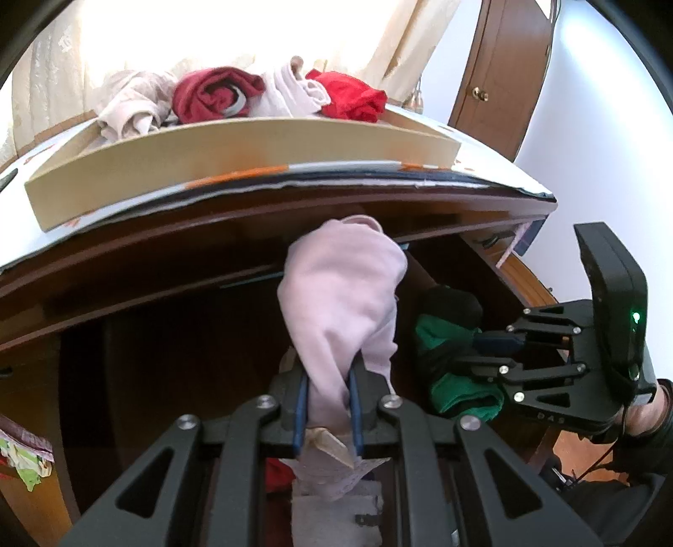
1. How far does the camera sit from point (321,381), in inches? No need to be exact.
4 in
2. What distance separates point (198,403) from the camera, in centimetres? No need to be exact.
18 cm
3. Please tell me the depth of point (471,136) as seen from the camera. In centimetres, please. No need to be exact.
92 cm
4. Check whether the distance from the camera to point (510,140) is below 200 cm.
yep
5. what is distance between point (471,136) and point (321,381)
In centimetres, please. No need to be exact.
131 cm
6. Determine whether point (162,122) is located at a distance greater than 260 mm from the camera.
nope
